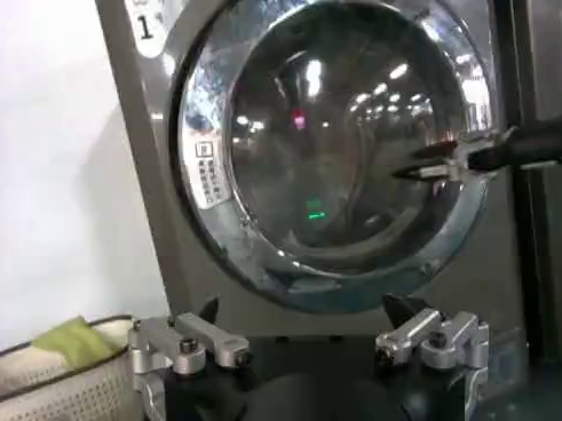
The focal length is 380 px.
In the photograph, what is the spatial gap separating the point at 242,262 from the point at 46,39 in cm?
106.4

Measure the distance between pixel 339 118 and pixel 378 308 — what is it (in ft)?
1.104

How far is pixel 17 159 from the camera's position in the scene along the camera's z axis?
46.45 inches

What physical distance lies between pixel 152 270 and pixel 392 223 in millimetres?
905

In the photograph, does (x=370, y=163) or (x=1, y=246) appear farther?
(x=1, y=246)

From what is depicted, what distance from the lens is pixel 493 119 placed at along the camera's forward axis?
26.28 inches

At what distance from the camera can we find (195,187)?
1.923 feet

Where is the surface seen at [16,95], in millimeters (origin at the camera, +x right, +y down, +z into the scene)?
(-811, -352, 1167)

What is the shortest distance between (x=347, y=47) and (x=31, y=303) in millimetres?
1233

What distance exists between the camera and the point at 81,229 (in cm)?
123.8

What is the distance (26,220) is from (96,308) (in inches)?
14.02

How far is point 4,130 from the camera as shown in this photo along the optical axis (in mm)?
1166

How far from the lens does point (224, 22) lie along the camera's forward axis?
21.77 inches

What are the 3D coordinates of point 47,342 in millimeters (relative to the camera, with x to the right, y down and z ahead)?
(-583, 330, 941)

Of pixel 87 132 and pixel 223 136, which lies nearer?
pixel 223 136

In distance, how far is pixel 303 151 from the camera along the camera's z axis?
2.047ft

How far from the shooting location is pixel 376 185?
660mm

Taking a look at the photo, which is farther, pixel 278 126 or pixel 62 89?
pixel 62 89

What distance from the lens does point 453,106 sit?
0.634 meters

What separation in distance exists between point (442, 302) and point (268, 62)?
1.722 feet

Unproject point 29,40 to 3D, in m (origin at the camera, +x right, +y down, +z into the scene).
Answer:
(-0.769, -0.519, 1.164)
